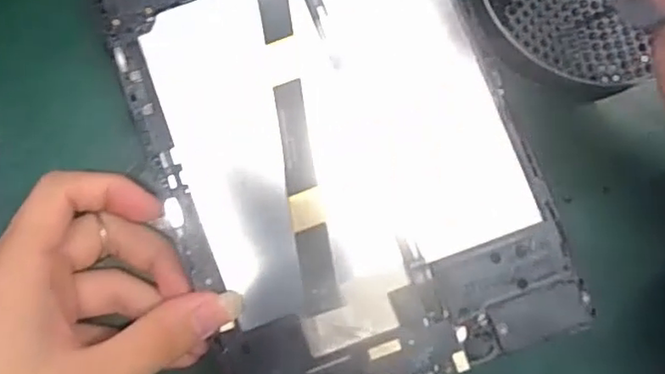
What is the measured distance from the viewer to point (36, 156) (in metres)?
0.265

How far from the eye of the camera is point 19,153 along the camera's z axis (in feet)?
0.865

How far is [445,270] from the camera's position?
267mm

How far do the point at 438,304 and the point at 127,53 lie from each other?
6.53 inches

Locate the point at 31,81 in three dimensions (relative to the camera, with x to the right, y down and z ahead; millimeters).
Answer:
(-142, -49, 268)

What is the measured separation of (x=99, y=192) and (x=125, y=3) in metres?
0.081

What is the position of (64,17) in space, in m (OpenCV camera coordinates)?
(-0.129, -0.081, 0.273)

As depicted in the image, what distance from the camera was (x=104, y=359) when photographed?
225 millimetres

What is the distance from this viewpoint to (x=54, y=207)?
22.5cm

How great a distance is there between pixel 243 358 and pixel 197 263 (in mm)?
42

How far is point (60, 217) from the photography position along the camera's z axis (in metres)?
0.228

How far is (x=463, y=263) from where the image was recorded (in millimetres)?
268

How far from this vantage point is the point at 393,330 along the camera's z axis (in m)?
0.266

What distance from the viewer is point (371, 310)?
26.6 centimetres

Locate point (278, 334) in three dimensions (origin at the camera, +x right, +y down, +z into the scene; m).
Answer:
(-0.024, 0.060, 0.256)
